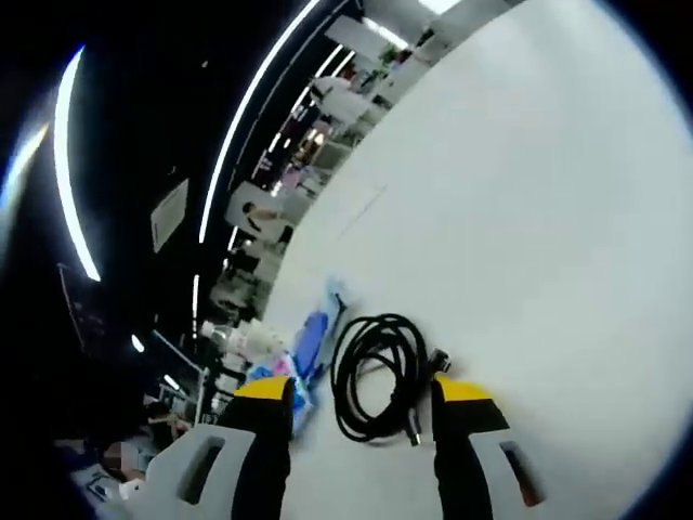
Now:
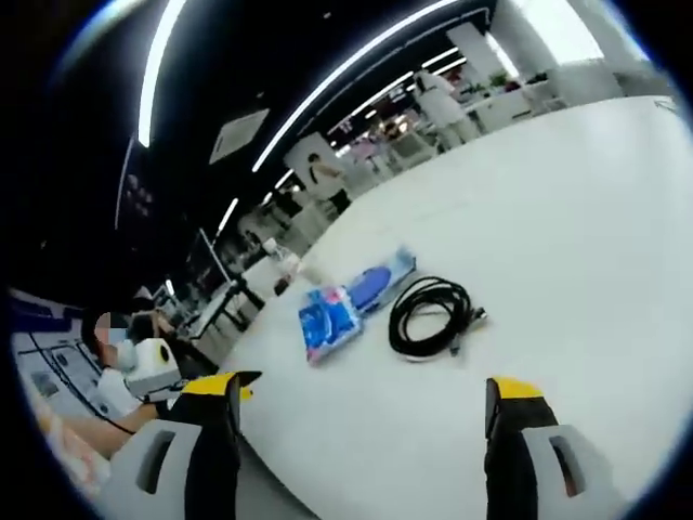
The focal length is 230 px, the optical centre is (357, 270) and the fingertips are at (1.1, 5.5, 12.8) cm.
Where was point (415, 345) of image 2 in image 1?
[372, 421]
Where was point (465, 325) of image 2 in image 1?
[420, 389]
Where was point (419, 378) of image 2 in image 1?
[385, 468]
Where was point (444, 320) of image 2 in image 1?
[391, 378]
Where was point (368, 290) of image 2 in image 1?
[310, 349]
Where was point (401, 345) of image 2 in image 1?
[355, 424]
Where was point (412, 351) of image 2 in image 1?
[368, 431]
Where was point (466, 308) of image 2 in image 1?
[416, 349]
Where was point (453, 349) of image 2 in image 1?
[411, 436]
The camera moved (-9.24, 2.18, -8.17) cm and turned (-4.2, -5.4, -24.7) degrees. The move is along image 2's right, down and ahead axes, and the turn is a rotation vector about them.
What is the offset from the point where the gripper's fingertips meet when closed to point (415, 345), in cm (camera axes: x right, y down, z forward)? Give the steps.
Same point in image 1: (372, 421)
Lens distortion: too large to triangulate
Estimated depth ≈ 23.8 cm
Right of the camera ≈ 6.3 cm
Down from the camera ≈ 8.2 cm
From the fingertips = (right, down, depth) - fingertips = (6.3, 8.2, 23.8) - (1.1, 5.5, 12.8) = (5.2, 2.7, 11.0) cm
Would the fingertips close on that exact spot? no
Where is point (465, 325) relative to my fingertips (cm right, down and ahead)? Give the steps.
Same point in image 1: (420, 389)
Lens distortion: too large to triangulate
Estimated depth ≈ 21.5 cm
Right of the camera ≈ 11.1 cm
Down from the camera ≈ 5.7 cm
From the fingertips = (right, down, depth) - fingertips = (11.1, 5.7, 21.5) - (1.1, 5.5, 12.8) = (10.0, 0.2, 8.7) cm
Would the fingertips close on that exact spot? no
